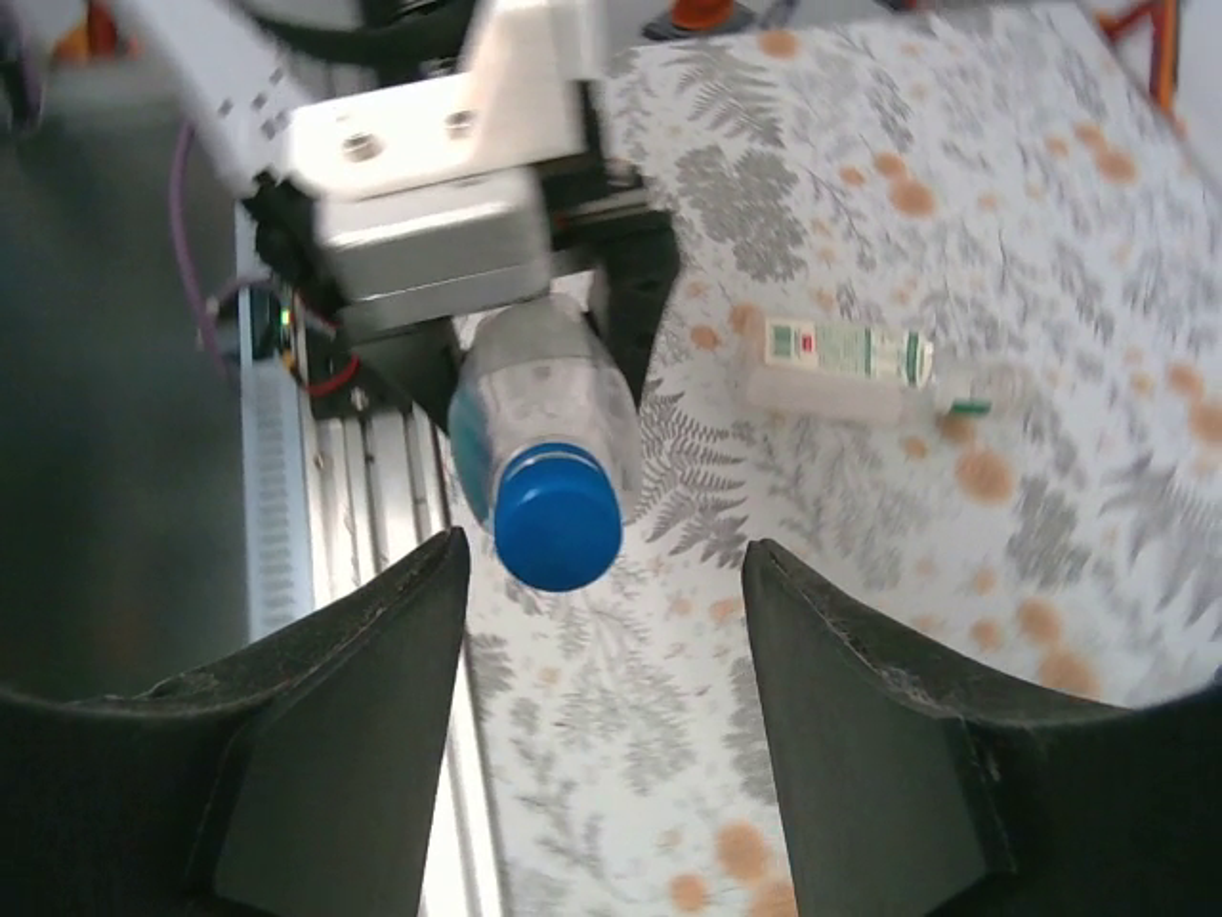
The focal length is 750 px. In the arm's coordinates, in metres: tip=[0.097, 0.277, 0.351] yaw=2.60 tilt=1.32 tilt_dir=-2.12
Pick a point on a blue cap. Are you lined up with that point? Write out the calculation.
Blue cap: pixel (556, 516)
Going straight down, the gripper lands at: (593, 733)
Offset right in the picture ≈ -0.011 m
Offset up in the picture ≈ 0.014 m
Picture right, in the arm's axes = (cos(yaw), sin(yaw)) = (cos(2.60), sin(2.60)) = (-0.857, 0.516)
Picture up, in the arm's axes = (-sin(yaw), cos(yaw)) = (-0.516, -0.857)
Move = offset right × picture right + offset up × picture up = -0.011 × (-0.857, 0.516) + 0.014 × (-0.516, -0.857) = (0.002, -0.018) m
New position = tip + move = (0.097, 0.277) + (0.002, -0.018) = (0.099, 0.259) m
Distance to move = √(0.002² + (-0.018)²) = 0.018 m
Lined up (within 0.02 m)? 0.018 < 0.02, so yes
